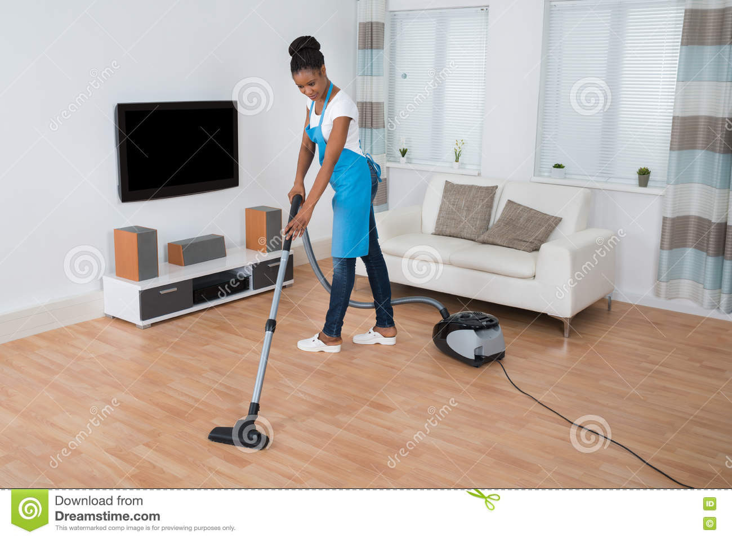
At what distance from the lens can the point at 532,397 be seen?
10.1 feet

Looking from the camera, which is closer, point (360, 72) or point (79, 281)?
point (79, 281)

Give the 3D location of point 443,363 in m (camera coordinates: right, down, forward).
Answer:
(0.40, 0.48, 3.45)

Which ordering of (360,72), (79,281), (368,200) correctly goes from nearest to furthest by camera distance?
(368,200) < (79,281) < (360,72)

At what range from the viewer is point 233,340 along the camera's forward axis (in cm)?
374

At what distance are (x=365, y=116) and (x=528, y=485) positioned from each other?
3.99 metres

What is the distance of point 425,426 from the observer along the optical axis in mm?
2773

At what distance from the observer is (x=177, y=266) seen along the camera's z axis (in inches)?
168

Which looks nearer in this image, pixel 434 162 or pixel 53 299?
pixel 53 299

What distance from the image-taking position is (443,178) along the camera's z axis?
16.1 feet

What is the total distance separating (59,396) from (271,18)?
3.16 m

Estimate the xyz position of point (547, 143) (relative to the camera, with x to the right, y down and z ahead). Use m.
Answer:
(1.33, -0.92, 4.96)

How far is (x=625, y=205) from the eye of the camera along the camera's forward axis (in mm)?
4598

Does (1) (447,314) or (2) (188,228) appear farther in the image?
(2) (188,228)

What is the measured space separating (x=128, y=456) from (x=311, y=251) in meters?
1.45

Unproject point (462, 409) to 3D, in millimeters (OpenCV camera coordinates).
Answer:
(418, 605, 2939)

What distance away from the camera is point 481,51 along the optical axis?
5.27 m

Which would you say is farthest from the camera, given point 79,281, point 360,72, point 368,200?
point 360,72

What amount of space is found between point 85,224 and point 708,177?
3.75 metres

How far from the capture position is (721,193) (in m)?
4.13

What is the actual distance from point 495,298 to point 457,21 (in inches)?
98.1

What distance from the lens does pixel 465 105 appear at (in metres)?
5.43

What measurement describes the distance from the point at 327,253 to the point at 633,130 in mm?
2554
